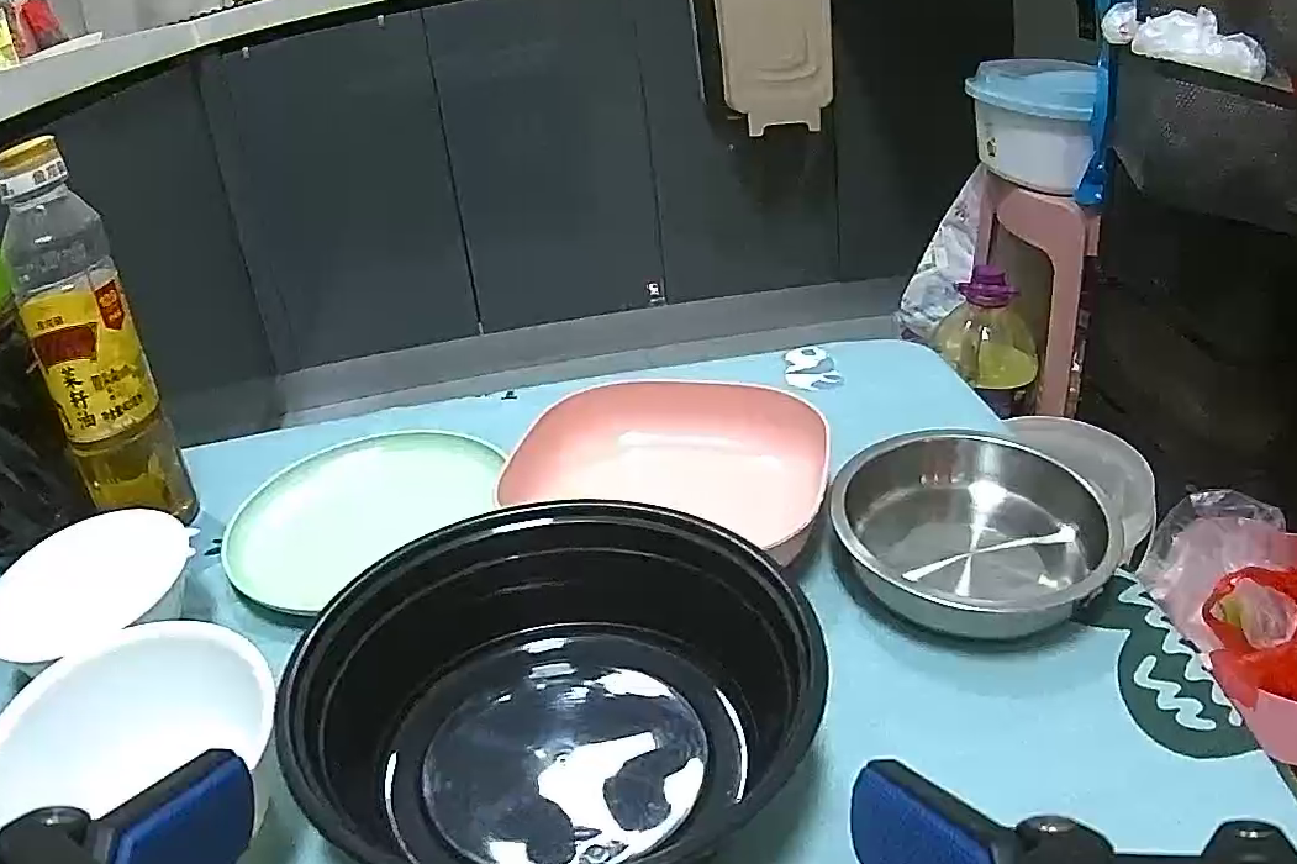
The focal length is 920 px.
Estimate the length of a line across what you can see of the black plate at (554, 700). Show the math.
Real span ≈ 15.4 cm
Edge pixels: (278, 704), (822, 704)
Apparent span = 822 - 278 = 544 px
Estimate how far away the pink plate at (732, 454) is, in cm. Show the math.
Real span ≈ 13.4 cm
Edge pixels: (532, 424), (825, 486)
Apparent span = sqrt((825 - 532)^2 + (486 - 424)^2) = 299 px
Distance from the camera = focal length * real span / apparent span = 920 * 13.4 / 299 = 41.2 cm
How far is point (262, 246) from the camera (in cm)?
143.3
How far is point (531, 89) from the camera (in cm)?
132.4
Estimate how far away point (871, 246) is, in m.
1.51
